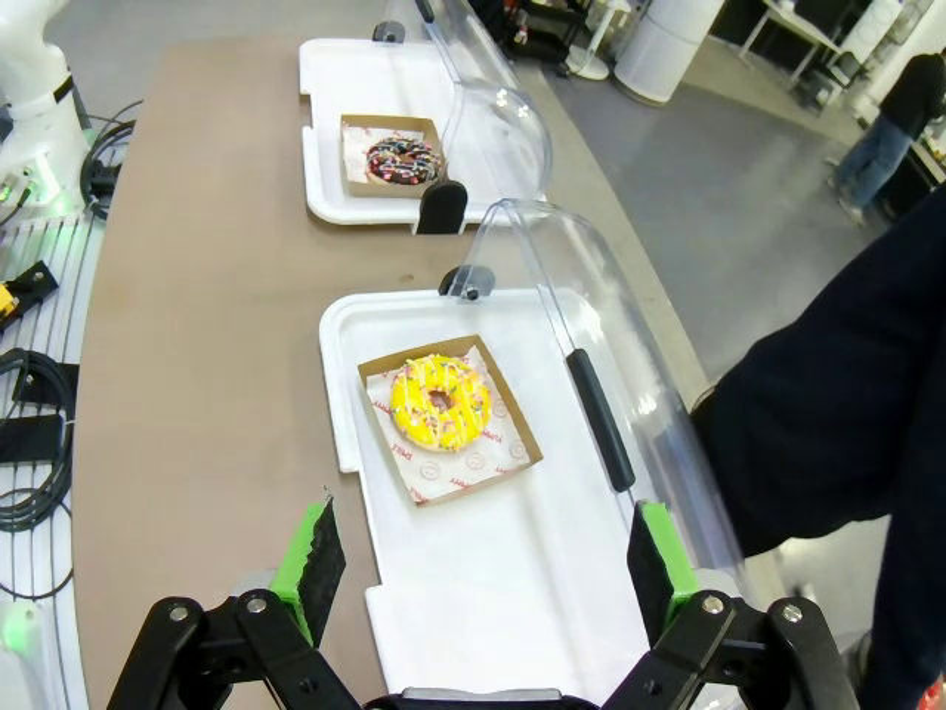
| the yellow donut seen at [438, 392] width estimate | 3.6 inches |
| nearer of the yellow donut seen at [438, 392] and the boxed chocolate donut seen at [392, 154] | the yellow donut |
